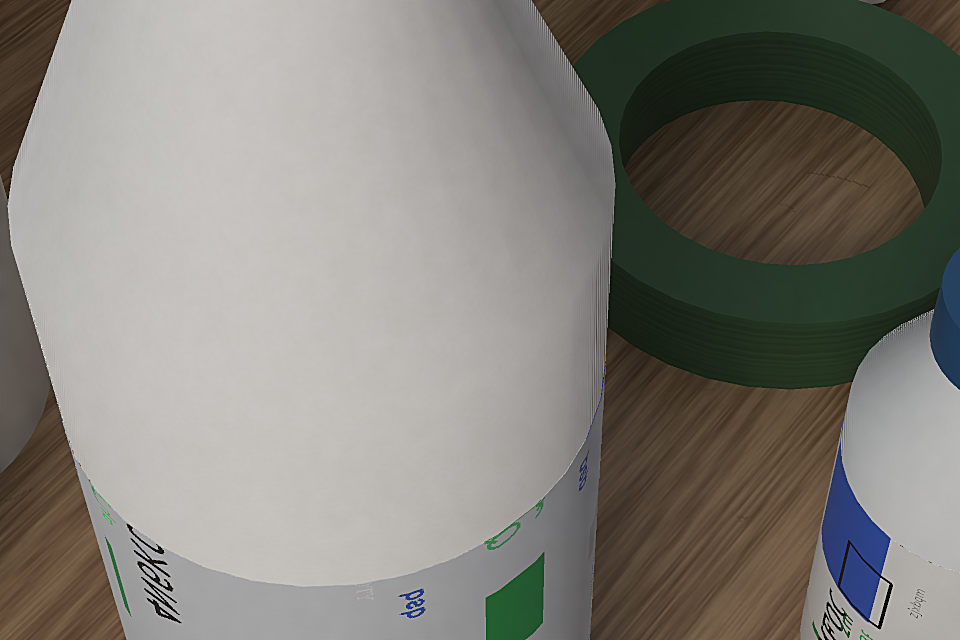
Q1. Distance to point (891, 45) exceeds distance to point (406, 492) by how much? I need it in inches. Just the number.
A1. 10.0

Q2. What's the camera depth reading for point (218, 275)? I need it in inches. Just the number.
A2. 8.8

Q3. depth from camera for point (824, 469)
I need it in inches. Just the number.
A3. 17.8

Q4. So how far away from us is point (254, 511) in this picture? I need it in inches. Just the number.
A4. 9.7

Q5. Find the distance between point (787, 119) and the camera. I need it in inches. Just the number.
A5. 20.4

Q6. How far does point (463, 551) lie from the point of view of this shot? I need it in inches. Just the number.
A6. 10.3

